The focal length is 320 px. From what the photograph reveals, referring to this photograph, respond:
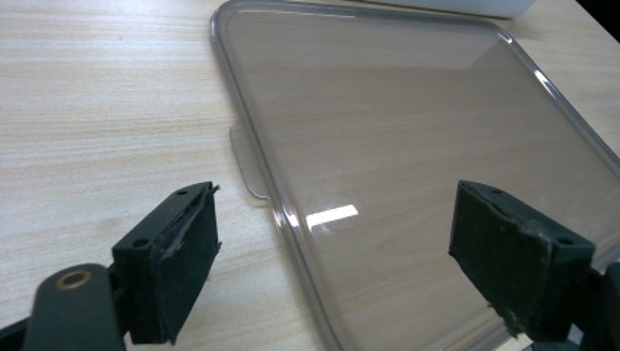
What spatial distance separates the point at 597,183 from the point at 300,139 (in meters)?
0.26

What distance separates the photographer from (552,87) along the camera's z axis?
1.051ft

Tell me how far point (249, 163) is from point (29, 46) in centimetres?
11.5

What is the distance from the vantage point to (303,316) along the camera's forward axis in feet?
0.42

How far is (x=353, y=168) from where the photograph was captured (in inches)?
6.97

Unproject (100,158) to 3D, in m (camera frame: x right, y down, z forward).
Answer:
(-0.089, -0.007, 0.133)

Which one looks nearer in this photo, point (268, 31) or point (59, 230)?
point (59, 230)

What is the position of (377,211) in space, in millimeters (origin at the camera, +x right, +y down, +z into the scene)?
(36, 19, 168)

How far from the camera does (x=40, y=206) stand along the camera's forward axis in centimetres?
11.7

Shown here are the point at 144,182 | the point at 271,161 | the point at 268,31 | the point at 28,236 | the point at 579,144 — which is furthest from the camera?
the point at 579,144

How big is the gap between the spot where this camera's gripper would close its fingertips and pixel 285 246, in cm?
4.2

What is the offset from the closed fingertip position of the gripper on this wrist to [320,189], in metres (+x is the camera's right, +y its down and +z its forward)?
(-0.004, 0.000, 0.049)

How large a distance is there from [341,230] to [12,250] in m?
0.13

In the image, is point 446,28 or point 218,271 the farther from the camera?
point 446,28

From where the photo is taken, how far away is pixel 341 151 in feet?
0.59

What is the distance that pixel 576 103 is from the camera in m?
0.32

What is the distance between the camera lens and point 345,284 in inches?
5.59

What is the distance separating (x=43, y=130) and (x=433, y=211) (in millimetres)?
193

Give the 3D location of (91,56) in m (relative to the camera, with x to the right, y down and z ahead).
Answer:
(-0.108, -0.059, 0.155)

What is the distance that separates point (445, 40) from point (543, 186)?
153 mm

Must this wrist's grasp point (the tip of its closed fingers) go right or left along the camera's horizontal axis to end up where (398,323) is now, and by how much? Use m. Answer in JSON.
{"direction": "right", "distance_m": 0.030}

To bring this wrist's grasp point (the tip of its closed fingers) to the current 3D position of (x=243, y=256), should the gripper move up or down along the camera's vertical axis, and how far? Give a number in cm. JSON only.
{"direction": "down", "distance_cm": 2.7}

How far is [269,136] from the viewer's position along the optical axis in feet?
0.55

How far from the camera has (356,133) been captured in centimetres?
19.1

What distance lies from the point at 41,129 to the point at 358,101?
165 millimetres

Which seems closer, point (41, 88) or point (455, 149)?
point (41, 88)

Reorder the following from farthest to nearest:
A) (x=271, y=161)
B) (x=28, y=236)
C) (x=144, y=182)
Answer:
1. (x=271, y=161)
2. (x=144, y=182)
3. (x=28, y=236)
